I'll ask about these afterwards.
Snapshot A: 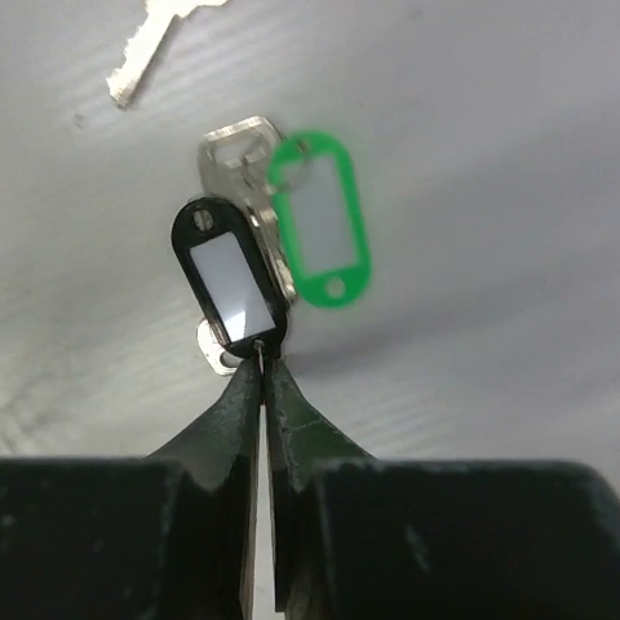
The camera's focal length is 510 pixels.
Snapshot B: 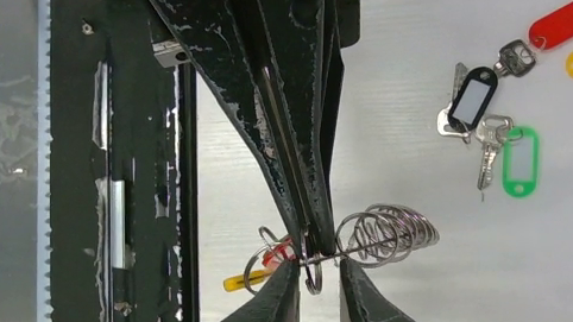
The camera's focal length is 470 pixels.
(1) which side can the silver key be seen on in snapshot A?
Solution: left
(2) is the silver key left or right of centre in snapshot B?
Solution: right
